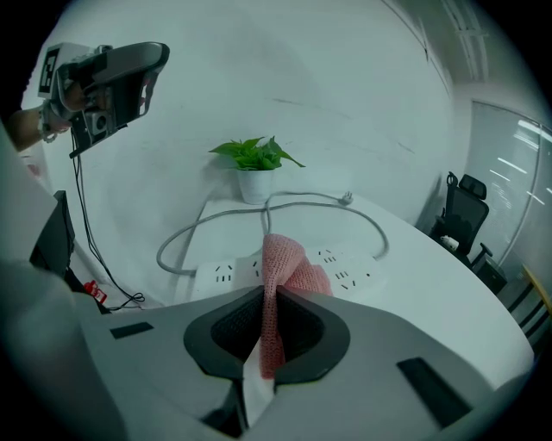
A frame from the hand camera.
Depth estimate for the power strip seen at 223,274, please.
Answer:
It's roughly 12.9 centimetres from the lens.
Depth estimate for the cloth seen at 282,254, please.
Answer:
It's roughly 10.6 centimetres from the lens.
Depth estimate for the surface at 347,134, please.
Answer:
It's roughly 42.6 centimetres from the lens.
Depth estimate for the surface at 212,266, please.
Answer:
It's roughly 13.6 centimetres from the lens.
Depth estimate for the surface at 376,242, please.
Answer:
It's roughly 24.6 centimetres from the lens.
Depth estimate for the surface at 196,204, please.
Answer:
It's roughly 39.3 centimetres from the lens.
